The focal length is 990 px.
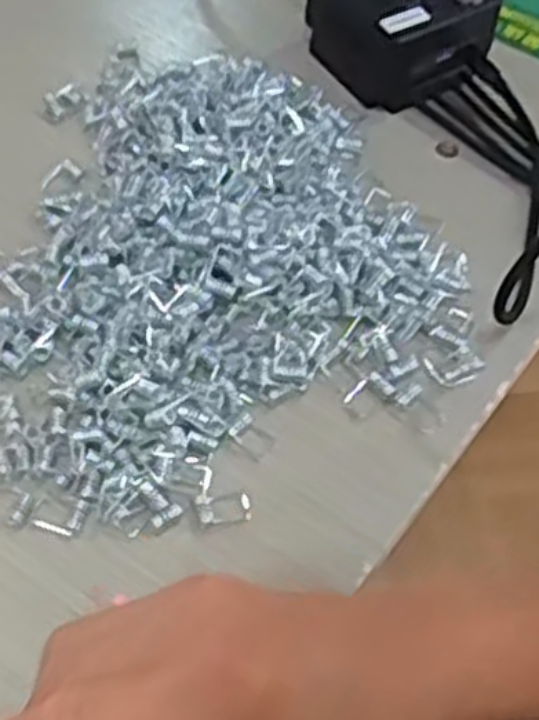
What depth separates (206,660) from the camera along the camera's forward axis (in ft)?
0.821

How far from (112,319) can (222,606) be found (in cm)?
19.7

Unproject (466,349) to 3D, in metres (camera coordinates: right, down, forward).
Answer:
(0.087, -0.003, 0.451)

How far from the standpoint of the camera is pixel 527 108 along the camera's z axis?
0.528 m

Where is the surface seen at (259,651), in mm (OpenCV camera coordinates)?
(-3, 78, 259)

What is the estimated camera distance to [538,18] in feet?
1.963

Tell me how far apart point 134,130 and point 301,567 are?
0.244m

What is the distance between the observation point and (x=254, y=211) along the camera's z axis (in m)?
0.472

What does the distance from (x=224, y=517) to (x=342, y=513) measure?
0.049m

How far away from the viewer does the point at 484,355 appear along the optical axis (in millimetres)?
453

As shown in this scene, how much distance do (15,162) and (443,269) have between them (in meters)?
0.219

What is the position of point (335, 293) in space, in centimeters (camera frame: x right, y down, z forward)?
(2.9, -2.9, 45.7)

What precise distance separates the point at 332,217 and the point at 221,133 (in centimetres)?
7.3

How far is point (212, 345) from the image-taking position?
0.437m

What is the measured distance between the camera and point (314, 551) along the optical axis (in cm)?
39.3

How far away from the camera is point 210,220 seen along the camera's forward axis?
0.465 metres

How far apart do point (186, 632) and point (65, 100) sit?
0.354 m

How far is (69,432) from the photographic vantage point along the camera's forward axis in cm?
40.7
